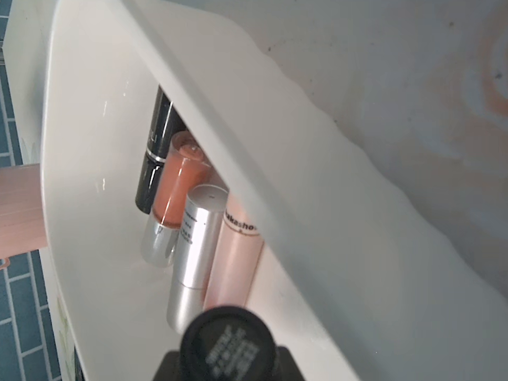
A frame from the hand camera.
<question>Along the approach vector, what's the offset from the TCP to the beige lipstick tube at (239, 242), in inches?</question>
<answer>Close to 2.1 inches.</answer>
